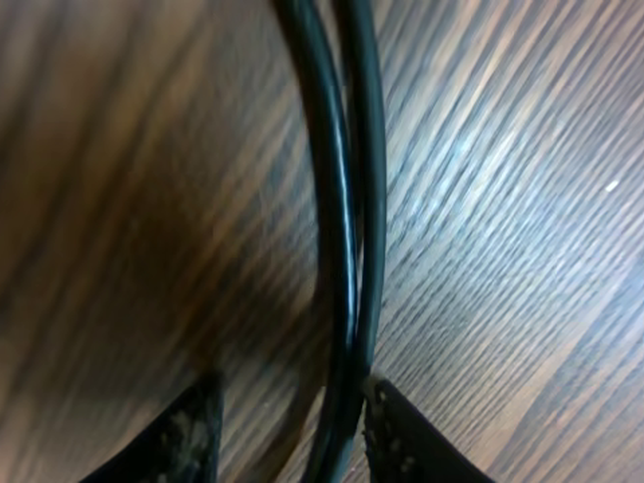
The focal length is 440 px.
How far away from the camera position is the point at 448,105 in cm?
8.0

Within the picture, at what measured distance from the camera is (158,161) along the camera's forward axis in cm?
7.3

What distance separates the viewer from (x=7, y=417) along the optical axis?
8.9cm

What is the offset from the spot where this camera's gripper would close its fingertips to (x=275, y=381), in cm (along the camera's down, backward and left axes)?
(-0.1, -0.6, 0.5)

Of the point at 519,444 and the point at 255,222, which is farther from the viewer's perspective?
the point at 519,444

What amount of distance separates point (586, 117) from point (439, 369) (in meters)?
0.065

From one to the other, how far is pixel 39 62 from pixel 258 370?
72 mm

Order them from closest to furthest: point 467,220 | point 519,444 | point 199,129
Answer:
point 199,129, point 467,220, point 519,444

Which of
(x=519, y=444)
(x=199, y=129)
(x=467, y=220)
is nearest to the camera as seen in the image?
(x=199, y=129)

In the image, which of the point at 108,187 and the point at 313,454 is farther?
the point at 313,454

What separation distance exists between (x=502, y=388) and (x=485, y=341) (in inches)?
0.77

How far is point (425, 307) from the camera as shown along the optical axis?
0.101m

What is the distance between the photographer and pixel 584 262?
0.345ft

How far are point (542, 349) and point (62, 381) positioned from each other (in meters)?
0.115

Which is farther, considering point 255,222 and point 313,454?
point 313,454

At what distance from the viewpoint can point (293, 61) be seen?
0.071 meters

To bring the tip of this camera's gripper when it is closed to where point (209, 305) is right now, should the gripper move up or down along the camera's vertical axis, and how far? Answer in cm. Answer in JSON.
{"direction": "up", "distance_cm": 2.1}

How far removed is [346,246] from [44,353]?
0.211ft

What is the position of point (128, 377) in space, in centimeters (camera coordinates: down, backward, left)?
(2.9, -9.1, 4.2)

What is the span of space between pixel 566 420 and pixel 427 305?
0.071m

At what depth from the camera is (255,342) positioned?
9.5 cm

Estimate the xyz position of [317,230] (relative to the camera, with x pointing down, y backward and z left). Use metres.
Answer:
(-0.002, -0.086, 0.001)

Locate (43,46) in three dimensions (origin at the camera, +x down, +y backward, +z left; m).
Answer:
(-0.029, -0.062, 0.041)

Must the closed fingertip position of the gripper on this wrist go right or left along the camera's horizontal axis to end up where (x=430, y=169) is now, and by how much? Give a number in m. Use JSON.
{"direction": "right", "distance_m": 0.027}

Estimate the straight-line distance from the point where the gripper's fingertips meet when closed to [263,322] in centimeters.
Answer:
1.8

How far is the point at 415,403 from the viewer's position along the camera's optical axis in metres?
0.114

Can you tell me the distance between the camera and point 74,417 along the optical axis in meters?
0.093
